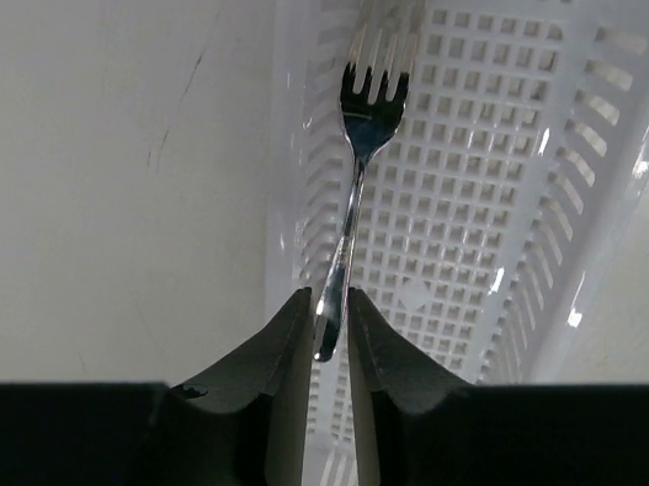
viewer distance to the surface at <644, 79>: 6in
viewer distance to the surface at <9, 117>: 9in
viewer distance to the surface at <594, 289>: 7in
viewer distance to the surface at <527, 364>: 8in
viewer distance to the surface at <505, 330>: 8in
viewer distance to the surface at <147, 48>: 7in
camera depth of the surface at <100, 39>: 8in
the surface at <505, 330> distance from the surface at <644, 79>: 4in
